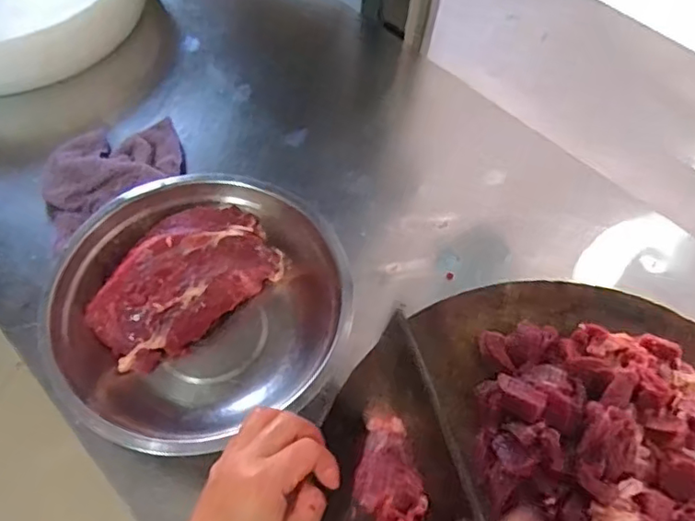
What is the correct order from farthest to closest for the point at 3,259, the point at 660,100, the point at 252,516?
the point at 660,100 > the point at 3,259 > the point at 252,516

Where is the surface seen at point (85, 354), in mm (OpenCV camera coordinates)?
(-238, 86, 511)

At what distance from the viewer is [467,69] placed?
3.199 ft

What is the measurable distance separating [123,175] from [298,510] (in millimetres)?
405

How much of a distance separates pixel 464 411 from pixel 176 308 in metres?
0.27

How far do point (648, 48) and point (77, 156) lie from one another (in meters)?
0.99

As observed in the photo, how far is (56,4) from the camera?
2.269 ft

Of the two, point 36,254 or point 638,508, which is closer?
point 638,508

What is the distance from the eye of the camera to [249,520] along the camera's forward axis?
0.35 meters

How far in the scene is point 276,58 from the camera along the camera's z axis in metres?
0.78

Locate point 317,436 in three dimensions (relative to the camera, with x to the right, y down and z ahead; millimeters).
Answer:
(-21, 121, 397)

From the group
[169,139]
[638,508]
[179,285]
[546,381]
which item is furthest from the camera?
[169,139]

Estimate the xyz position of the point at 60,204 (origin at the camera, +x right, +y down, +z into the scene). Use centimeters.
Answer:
(-31.3, -6.1, 61.2)

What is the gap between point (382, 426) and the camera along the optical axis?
0.46 m

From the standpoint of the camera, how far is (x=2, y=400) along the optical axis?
1307mm

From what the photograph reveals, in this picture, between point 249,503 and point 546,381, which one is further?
point 546,381

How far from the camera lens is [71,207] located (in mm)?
608

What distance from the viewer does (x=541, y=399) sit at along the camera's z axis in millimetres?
450

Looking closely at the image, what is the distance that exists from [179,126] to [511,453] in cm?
50.6

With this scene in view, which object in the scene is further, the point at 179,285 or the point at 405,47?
the point at 405,47

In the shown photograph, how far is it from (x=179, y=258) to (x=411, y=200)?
0.48m

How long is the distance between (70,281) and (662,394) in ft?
1.63

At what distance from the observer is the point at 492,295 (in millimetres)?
542
